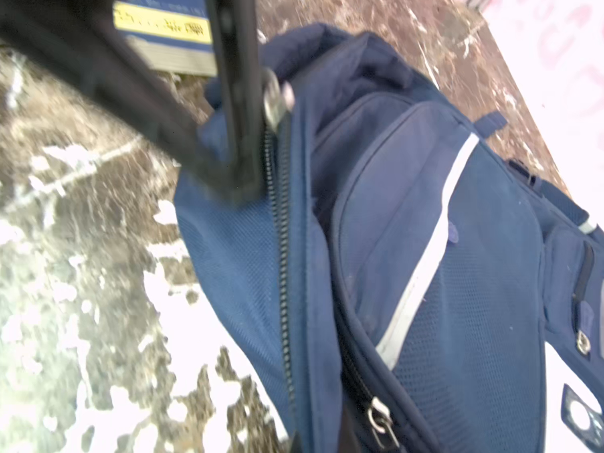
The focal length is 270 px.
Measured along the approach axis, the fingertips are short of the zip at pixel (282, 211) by 0.6in.
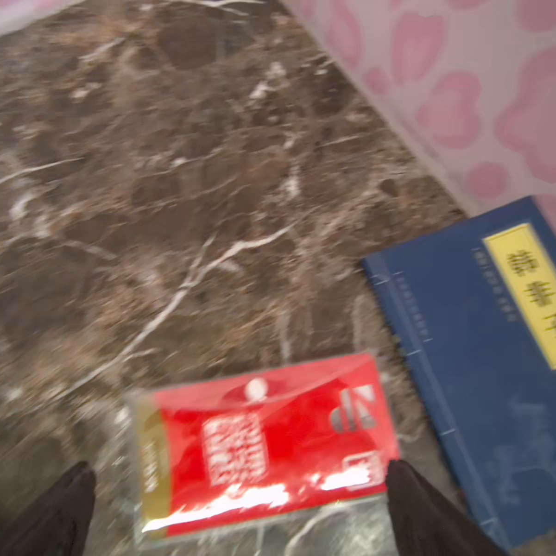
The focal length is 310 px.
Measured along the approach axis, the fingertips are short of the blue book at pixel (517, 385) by 3.6in.
